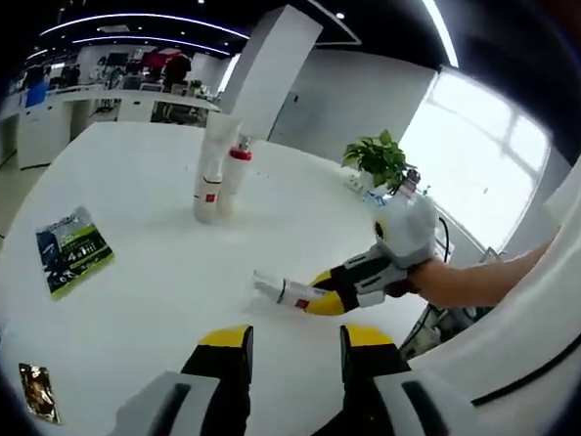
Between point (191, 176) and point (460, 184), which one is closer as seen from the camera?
point (191, 176)

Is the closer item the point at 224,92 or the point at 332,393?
the point at 332,393

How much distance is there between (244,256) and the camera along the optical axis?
322 mm

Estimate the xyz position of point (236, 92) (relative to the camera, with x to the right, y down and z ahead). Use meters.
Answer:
(-0.719, -1.678, 2.311)

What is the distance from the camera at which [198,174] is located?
13.12 inches

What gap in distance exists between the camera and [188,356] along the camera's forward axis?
0.157m

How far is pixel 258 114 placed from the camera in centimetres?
260.4

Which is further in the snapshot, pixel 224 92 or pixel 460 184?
pixel 224 92

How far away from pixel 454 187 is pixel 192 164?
8.098ft

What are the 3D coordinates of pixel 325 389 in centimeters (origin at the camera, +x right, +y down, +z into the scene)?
(4.0, 19.9, 17.7)

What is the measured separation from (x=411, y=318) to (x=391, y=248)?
26.4 centimetres

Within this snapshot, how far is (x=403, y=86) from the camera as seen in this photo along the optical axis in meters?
2.047

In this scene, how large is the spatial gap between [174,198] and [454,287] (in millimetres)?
490

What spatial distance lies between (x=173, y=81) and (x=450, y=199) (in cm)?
455.6

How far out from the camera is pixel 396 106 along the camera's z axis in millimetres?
2163

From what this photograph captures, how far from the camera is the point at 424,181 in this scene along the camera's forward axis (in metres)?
2.036

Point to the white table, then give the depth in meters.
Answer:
(148,297), 0.188 meters

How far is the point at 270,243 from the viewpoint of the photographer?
37.9cm
